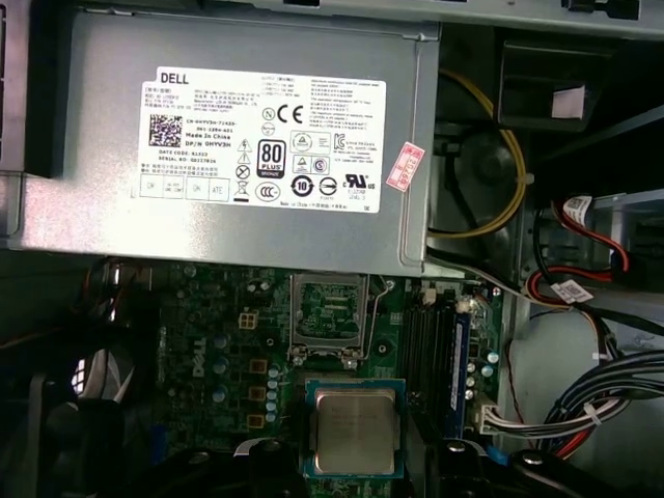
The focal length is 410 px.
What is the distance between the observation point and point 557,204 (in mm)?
236

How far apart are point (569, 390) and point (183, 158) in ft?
0.775

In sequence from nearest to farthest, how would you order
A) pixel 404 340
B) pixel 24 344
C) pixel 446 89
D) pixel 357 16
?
pixel 357 16, pixel 24 344, pixel 446 89, pixel 404 340

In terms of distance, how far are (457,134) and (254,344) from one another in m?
0.200

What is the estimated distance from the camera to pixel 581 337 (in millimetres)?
293

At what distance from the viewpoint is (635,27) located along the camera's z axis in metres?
0.125

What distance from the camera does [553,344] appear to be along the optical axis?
0.292 meters

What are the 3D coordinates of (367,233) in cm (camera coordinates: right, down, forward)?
(1.1, -0.6, 13.3)

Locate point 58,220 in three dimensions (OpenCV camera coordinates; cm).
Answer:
(-8.7, -1.1, 12.9)

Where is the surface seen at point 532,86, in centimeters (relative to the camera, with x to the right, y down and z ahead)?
(6.8, -5.7, 13.8)

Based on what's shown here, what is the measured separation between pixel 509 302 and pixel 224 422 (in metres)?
0.213

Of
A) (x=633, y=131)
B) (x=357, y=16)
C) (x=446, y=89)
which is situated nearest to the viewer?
(x=357, y=16)

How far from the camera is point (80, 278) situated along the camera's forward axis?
18.9cm

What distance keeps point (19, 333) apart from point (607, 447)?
37.4 cm

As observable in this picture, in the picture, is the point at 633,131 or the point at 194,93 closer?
the point at 194,93

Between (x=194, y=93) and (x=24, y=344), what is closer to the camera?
(x=194, y=93)

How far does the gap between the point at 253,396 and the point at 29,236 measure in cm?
17.6

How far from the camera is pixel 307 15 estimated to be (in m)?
0.129

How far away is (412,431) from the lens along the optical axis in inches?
5.27

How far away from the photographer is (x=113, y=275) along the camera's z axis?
0.234 meters

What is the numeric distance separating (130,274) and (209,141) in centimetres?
14.3

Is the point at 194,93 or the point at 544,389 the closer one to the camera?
the point at 194,93

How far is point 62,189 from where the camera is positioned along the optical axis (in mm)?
129
